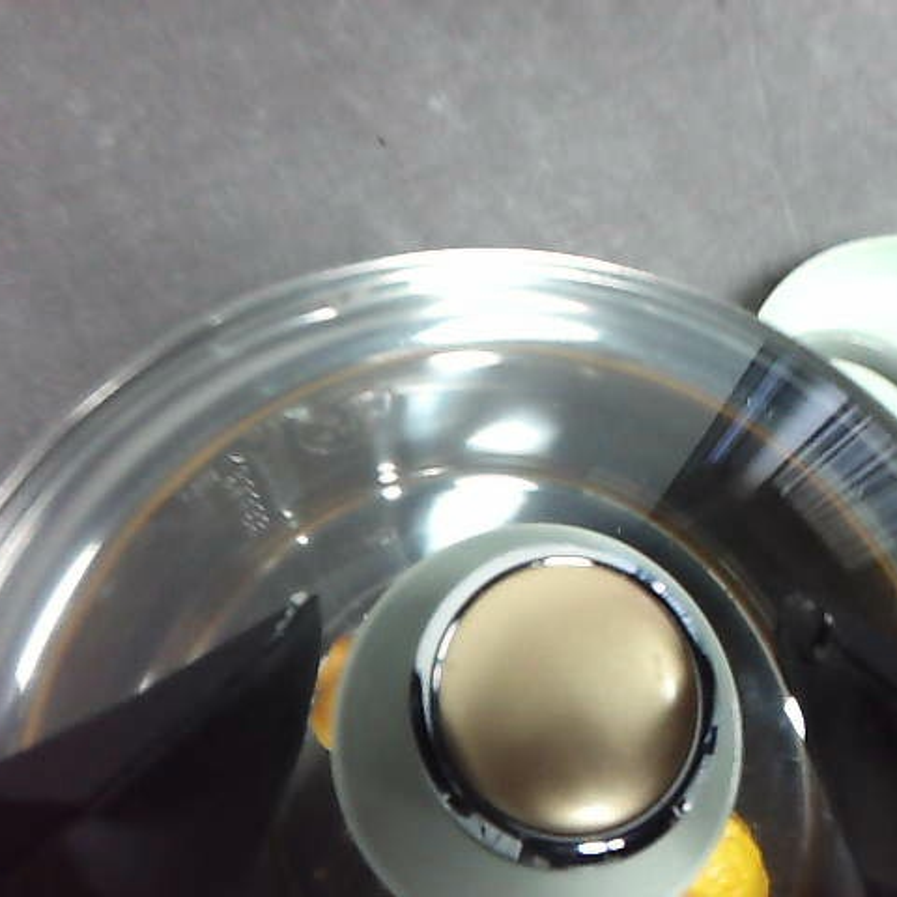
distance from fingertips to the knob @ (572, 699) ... 1.4 centimetres
